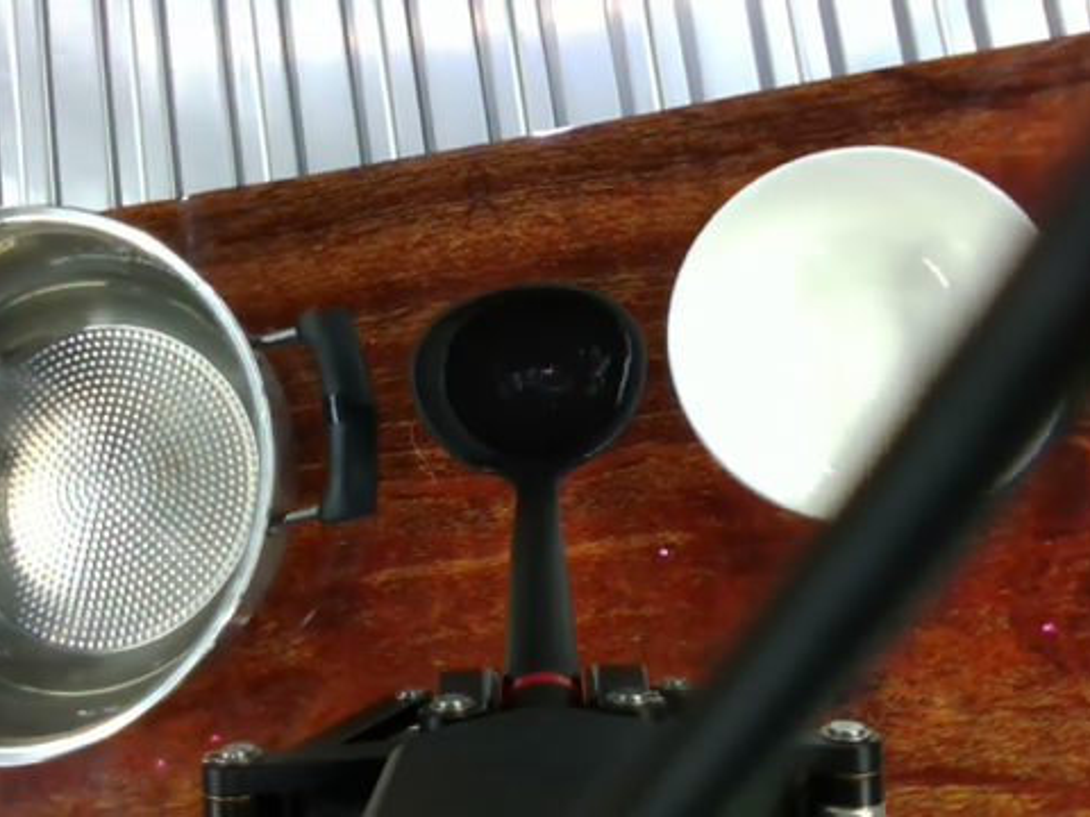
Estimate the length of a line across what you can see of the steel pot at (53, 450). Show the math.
Actual span ≈ 26.4 cm
Edges: (95, 216), (95, 740)
Apparent span = 740 − 216 = 524 px
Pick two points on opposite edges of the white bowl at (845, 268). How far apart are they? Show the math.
Actual span ≈ 17.5 cm
Edges: (712, 452), (925, 155)
Apparent span = √((925 − 712)² + (452 − 155)²) = 365 px
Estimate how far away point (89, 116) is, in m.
0.654
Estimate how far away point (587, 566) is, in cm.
57.5
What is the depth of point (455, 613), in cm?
58.3
